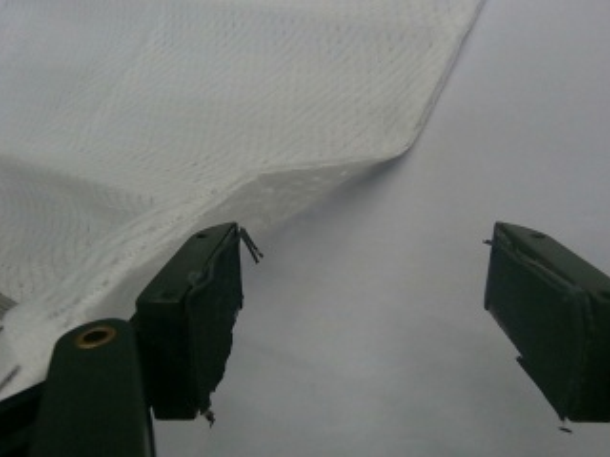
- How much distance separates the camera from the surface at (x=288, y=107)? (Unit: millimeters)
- 216 millimeters.
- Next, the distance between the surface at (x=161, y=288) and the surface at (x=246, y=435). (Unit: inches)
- 3.7 inches.
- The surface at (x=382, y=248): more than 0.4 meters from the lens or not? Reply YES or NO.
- NO.
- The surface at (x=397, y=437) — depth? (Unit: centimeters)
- 13.6 centimeters.
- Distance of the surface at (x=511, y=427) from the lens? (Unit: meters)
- 0.128 meters.
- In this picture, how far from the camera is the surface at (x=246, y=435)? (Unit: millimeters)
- 147 millimeters.
